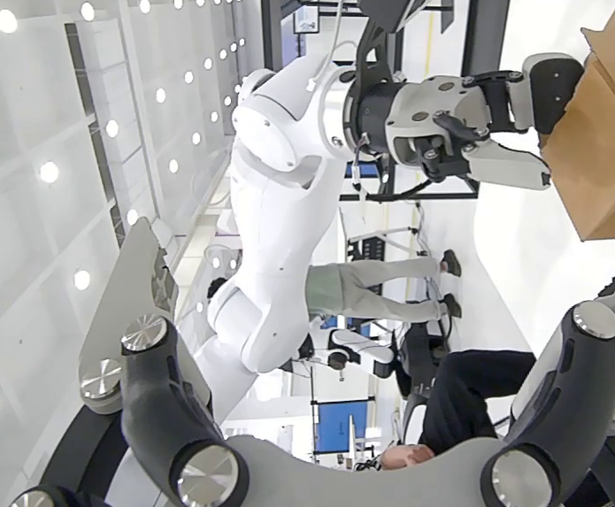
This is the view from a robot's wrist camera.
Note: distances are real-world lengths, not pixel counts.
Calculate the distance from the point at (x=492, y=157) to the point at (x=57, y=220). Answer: About 507.2 centimeters
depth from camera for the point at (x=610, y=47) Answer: About 21.5 centimeters
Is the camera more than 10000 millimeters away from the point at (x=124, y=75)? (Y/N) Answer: N
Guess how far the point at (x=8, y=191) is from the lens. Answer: About 406.2 centimeters
